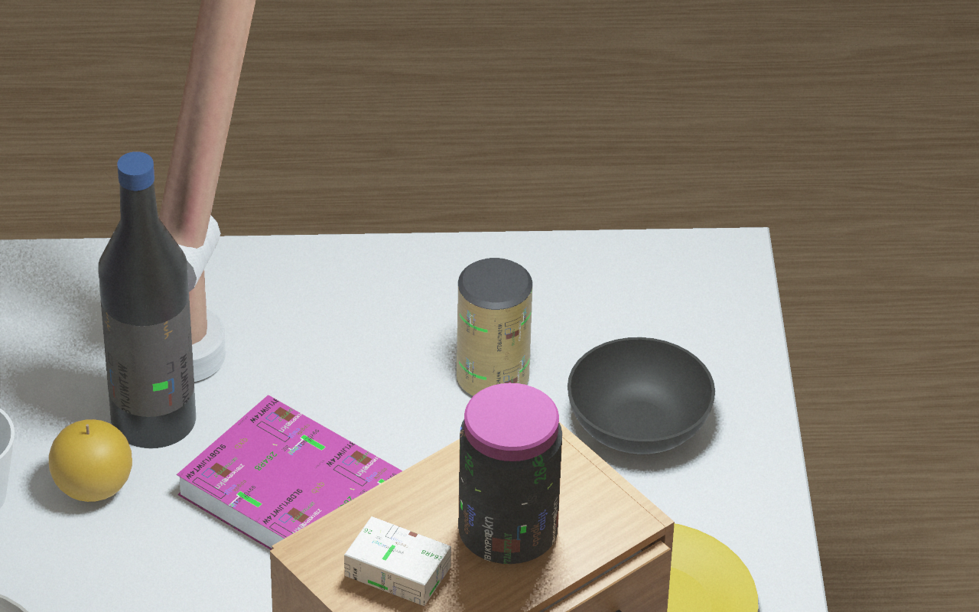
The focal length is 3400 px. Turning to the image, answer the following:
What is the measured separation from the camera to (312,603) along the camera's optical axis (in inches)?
99.64

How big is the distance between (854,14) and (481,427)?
97.65 inches

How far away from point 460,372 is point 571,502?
477 mm

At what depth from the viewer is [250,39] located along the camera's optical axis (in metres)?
4.780

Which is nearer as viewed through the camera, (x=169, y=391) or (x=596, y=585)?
(x=596, y=585)

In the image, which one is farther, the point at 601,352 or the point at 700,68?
the point at 700,68

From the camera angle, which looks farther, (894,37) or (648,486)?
(894,37)

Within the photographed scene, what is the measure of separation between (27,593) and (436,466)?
0.455 m

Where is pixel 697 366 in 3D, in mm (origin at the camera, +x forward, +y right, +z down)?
(3038, 185, 54)

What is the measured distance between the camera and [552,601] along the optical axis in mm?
2529

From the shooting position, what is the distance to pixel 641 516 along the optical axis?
2.584 metres

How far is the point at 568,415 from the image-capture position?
119.98 inches

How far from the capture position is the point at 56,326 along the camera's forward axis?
122.79 inches

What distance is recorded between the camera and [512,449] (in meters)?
2.459

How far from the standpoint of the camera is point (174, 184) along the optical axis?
2922mm

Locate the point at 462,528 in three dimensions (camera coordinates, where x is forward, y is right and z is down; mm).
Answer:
(2544, -20, 166)

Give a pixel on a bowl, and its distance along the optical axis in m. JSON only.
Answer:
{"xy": [641, 394], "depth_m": 3.061}

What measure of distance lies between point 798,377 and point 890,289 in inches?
8.32

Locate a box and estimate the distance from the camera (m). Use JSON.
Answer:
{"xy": [398, 561], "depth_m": 2.513}
